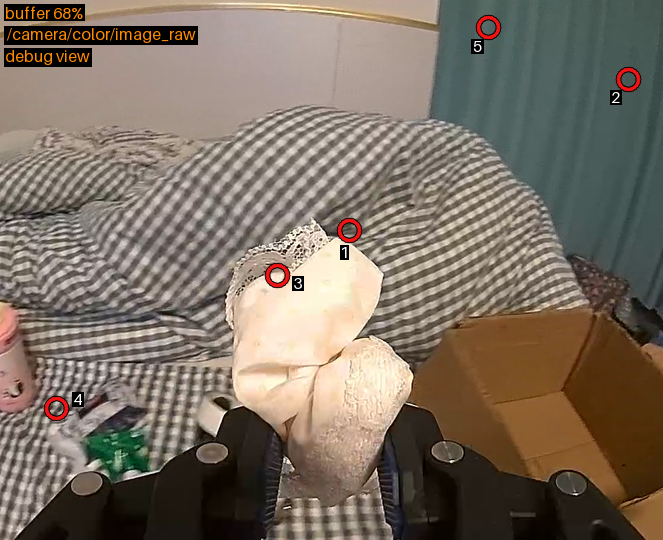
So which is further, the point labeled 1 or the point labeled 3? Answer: The farther one is the point labeled 1.
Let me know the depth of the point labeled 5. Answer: Roughly 125.6 centimetres.
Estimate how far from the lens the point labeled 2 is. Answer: Its depth is about 139.8 centimetres.
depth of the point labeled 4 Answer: 45.9 centimetres or so.
